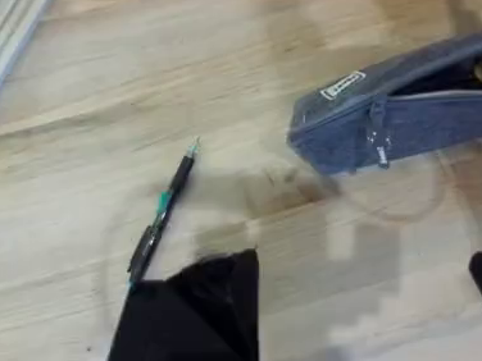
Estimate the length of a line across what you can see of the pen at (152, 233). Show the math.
Real size ≈ 15.1 cm
Edges: (128, 287), (196, 139)
Size in pixels = √((196 − 128)² + (287 − 139)²) = 163 px
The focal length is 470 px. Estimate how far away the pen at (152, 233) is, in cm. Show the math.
Depth = focal length × real size ÷ size in pixels = 470 × 15.1 ÷ 163 = 43.5 cm
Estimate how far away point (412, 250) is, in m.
0.450
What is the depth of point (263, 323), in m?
0.442
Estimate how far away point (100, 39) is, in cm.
43.5
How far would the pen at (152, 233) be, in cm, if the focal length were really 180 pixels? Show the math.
Depth = focal length × real size ÷ size in pixels = 180 × 15.1 ÷ 163 = 16.7 cm
